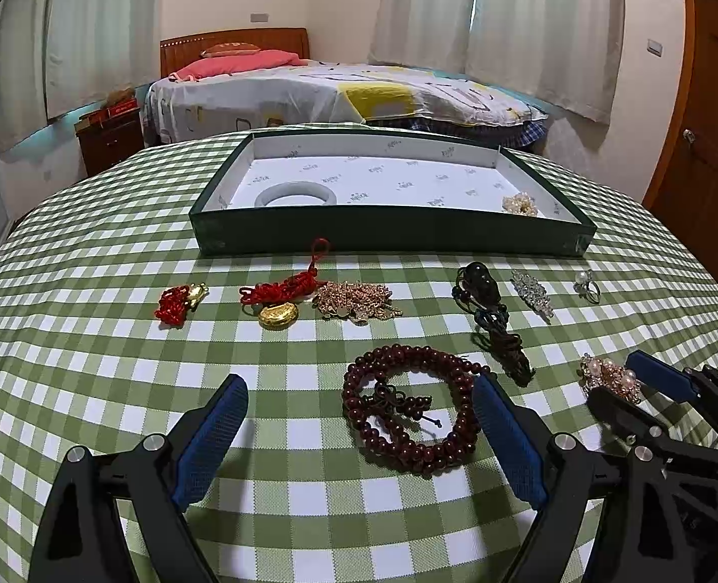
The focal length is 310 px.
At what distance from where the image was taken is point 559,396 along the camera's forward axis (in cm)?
13.5

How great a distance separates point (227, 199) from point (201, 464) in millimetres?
240

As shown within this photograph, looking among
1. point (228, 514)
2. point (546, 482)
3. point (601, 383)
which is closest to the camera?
point (546, 482)

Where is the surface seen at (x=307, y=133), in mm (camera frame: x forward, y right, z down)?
(338, -63, -192)

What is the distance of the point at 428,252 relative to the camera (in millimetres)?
220

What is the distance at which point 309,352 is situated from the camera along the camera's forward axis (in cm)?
15.2

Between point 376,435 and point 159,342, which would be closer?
point 376,435

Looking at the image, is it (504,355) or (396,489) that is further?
(504,355)

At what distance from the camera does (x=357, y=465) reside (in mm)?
111

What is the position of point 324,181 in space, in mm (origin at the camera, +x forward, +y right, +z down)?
(297, -35, -110)

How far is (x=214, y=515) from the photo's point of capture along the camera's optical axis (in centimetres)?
8.8

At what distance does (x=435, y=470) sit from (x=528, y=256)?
0.631 feet

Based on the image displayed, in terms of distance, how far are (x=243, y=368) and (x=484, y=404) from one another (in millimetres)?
109

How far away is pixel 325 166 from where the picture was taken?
330 millimetres

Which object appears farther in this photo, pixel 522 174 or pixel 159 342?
pixel 522 174

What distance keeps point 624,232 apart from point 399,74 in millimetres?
1221

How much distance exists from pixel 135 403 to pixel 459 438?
0.152 m

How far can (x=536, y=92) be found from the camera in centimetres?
120.3

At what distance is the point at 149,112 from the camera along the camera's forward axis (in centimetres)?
152.2

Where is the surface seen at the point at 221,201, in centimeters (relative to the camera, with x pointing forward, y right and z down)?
(23.9, -11.7, -7.7)

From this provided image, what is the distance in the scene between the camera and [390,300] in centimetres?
18.2

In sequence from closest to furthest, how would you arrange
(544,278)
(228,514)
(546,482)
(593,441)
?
(546,482) < (228,514) < (593,441) < (544,278)

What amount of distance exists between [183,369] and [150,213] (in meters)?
0.200
